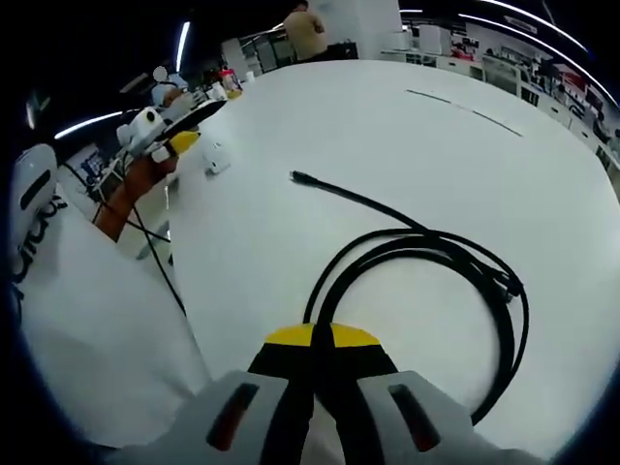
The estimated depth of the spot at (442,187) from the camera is 18 cm.
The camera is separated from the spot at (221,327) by 14 cm.
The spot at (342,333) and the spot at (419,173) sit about 18 cm from each other.
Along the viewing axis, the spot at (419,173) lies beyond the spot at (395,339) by 8 cm.
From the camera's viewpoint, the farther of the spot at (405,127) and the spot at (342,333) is the spot at (405,127).
